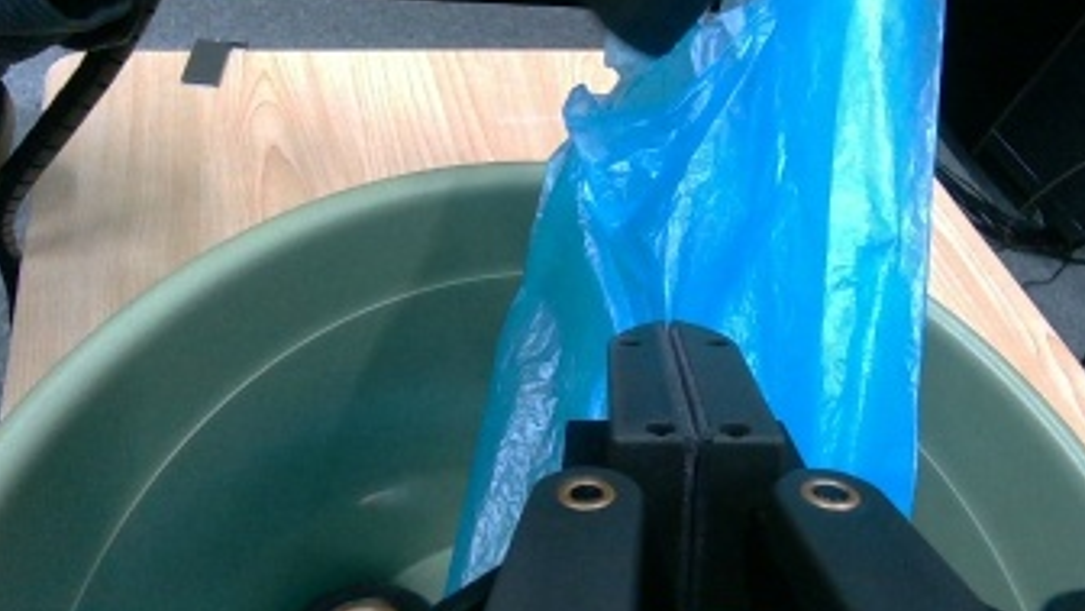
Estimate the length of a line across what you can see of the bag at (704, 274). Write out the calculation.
Real size ≈ 7.9 cm
Endpoints: (528, 265), (922, 287)
Size in the image = √((922 - 528)² + (287 - 265)²) = 395 px
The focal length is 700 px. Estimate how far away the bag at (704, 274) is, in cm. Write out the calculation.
Distance = focal length · real size / size in the image = 700 · 7.9 / 395 = 14.0 cm
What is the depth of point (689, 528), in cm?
8.0
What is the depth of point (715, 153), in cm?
13.8
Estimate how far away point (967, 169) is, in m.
1.546
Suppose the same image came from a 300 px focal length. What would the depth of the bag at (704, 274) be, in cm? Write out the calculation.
Distance = focal length · real size / size in the image = 300 · 7.9 / 395 = 6.0 cm
